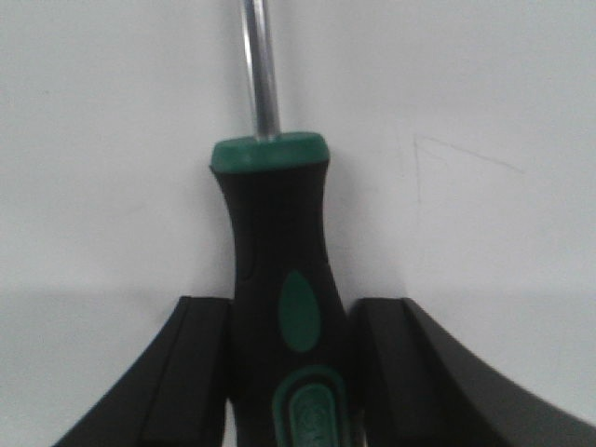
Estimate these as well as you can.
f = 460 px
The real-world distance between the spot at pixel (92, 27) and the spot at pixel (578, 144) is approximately 12.4 cm.
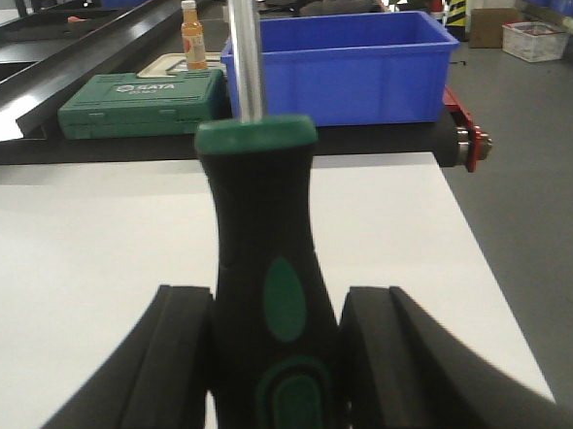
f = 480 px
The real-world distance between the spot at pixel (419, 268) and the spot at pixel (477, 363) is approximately 63.1 cm.
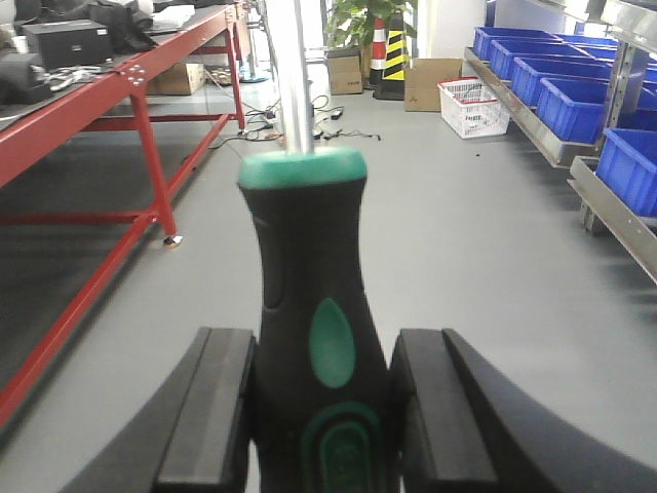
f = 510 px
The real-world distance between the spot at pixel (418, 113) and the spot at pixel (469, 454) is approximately 363.4 cm.
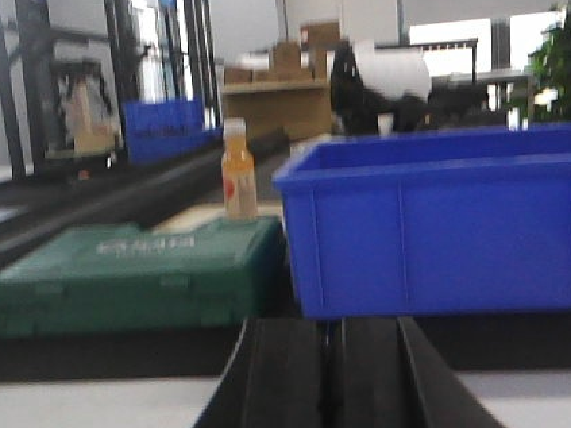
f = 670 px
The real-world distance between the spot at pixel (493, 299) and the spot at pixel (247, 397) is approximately 70.0 cm.
